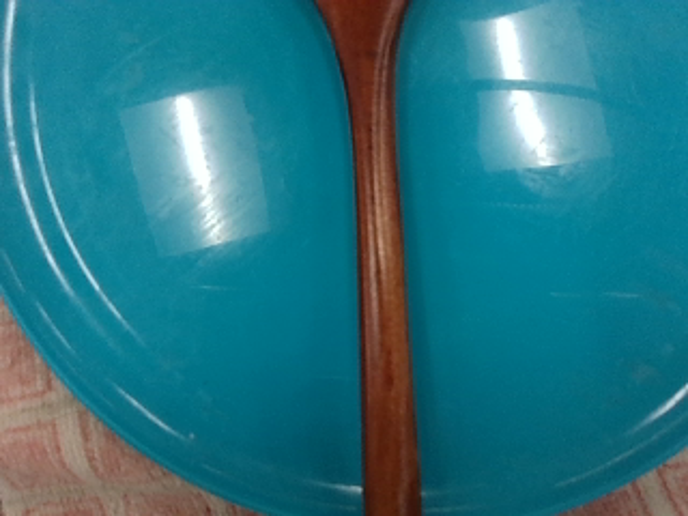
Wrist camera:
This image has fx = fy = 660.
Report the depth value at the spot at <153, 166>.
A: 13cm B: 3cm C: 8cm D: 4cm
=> A: 13cm
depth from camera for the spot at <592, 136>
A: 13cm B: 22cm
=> A: 13cm
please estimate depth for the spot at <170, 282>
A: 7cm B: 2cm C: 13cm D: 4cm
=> C: 13cm
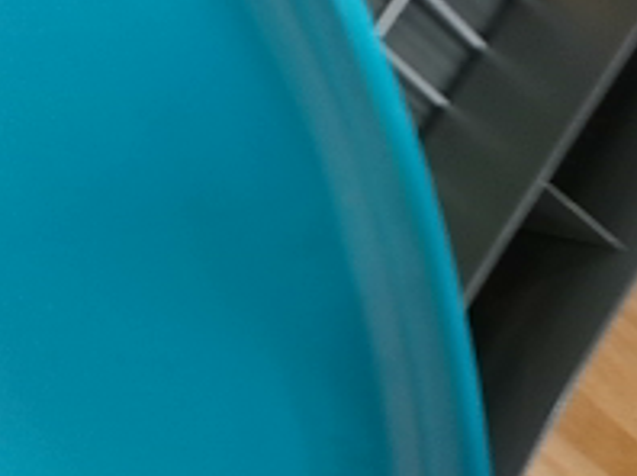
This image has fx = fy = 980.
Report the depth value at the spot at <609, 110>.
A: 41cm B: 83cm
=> A: 41cm
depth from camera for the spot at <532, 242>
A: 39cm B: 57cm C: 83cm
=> A: 39cm
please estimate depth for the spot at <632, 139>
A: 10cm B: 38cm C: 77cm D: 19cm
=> B: 38cm
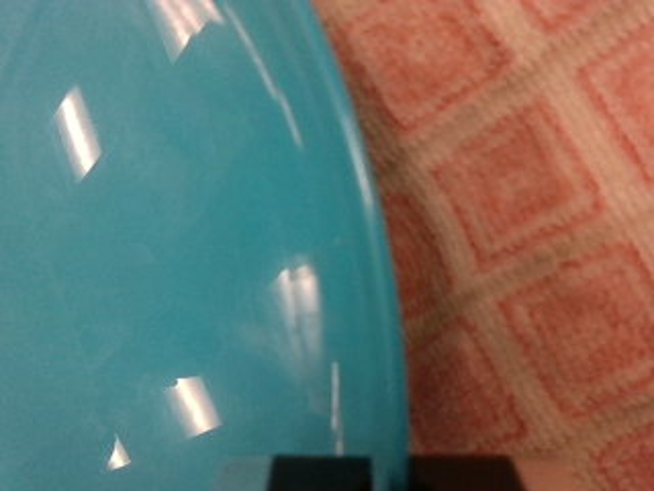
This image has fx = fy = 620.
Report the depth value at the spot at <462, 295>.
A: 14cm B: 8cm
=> B: 8cm
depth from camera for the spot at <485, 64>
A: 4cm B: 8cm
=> B: 8cm
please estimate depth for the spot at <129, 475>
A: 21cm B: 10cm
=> B: 10cm
